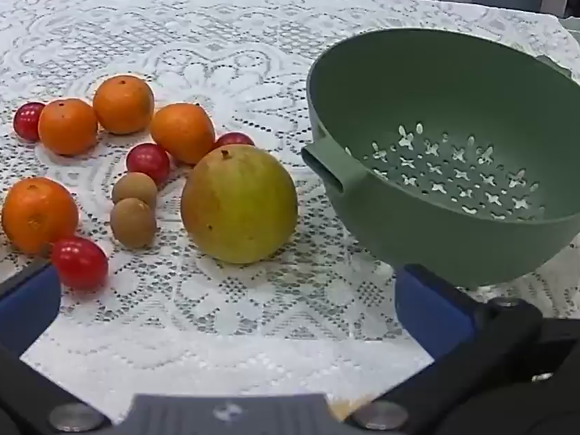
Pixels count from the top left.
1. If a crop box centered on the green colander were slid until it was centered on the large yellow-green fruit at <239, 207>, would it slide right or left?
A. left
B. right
A
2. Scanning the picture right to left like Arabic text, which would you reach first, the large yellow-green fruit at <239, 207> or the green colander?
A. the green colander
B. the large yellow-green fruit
A
